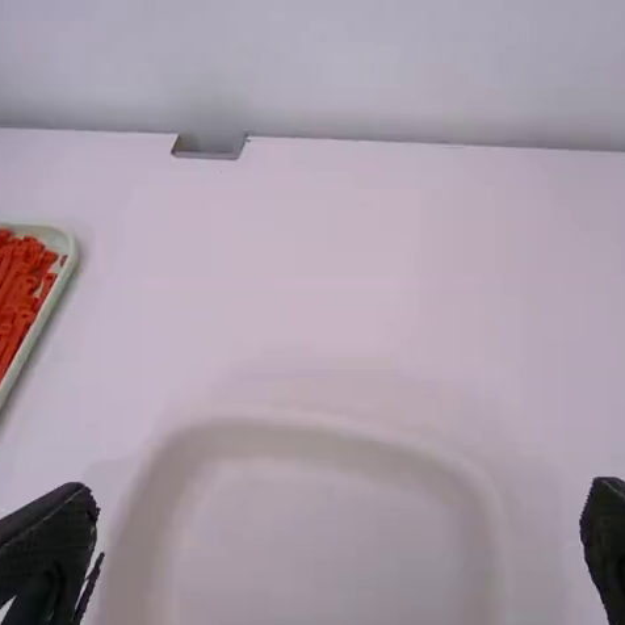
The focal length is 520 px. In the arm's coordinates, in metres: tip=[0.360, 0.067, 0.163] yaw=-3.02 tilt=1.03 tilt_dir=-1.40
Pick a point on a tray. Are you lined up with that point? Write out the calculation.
Tray: at (55, 239)
Where the gripper would land if lowered vertically: (376, 598)
Offset right in the picture ≈ -0.242 m
Offset up in the picture ≈ 0.249 m
Picture right, in the arm's axes = (cos(yaw), sin(yaw)) = (cos(-3.02), sin(-3.02)) = (-0.993, -0.121)
Picture up, in the arm's axes = (-sin(yaw), cos(yaw)) = (0.121, -0.993)
Move = offset right * picture right + offset up * picture up = -0.242 * (-0.993, -0.121) + 0.249 * (0.121, -0.993) = (0.270, -0.218) m
New position = tip + move = (0.360, 0.067) + (0.270, -0.218) = (0.630, -0.151) m
Length of the move = sqrt(0.270^2 + (-0.218)^2) = 0.347 m
Lined up (within 0.02 m)? 0.347 >= 0.02, so no
